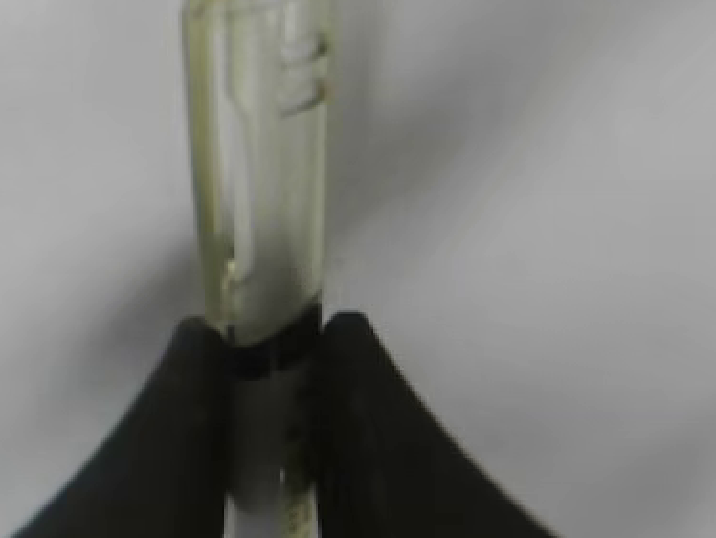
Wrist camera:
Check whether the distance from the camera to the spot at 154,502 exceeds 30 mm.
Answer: yes
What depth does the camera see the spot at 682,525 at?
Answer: approximately 16.3 cm
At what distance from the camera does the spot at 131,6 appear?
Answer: approximately 11.6 cm
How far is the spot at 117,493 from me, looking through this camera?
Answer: approximately 8.0 cm
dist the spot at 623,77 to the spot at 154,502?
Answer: approximately 8.4 cm
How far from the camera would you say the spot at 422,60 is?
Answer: approximately 12.3 cm
